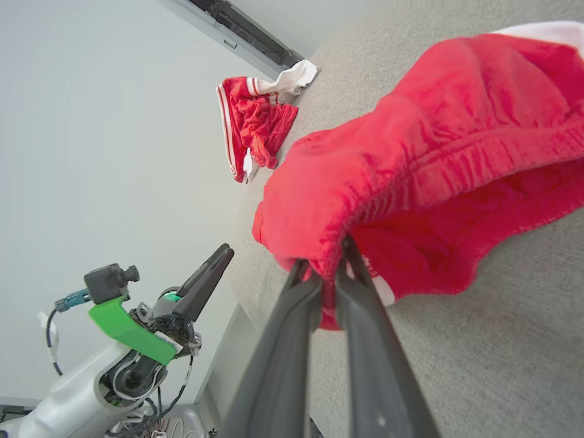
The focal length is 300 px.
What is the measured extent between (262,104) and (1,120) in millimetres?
641

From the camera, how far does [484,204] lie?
0.17 metres

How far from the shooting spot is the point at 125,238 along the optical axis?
893 mm

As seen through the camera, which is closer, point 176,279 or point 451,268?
point 451,268

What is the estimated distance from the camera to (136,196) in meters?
0.88

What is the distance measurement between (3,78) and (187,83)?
0.40 metres

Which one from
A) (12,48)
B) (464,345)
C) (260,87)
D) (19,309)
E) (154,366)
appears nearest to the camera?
(464,345)

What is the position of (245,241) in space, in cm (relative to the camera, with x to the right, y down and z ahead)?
(-7.4, 3.7, 49.5)

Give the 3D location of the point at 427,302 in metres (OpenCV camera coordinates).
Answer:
(0.091, 0.057, 0.195)

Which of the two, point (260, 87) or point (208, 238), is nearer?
point (260, 87)

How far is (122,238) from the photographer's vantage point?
89.0cm

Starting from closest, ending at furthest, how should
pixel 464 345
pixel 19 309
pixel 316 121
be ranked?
pixel 464 345 < pixel 316 121 < pixel 19 309

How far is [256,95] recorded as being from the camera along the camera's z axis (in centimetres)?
51.1

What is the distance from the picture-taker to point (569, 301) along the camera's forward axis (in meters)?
0.13

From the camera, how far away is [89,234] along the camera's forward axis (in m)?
0.86

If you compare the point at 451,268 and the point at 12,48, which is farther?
the point at 12,48

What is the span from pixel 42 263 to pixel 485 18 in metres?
1.05

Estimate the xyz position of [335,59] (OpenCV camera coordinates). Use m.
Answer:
(0.068, -0.248, 0.461)

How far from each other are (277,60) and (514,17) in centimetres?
98.0

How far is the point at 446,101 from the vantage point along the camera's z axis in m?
0.13

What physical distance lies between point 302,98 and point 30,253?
2.665 ft

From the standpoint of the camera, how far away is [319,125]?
412 mm

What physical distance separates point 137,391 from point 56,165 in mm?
724
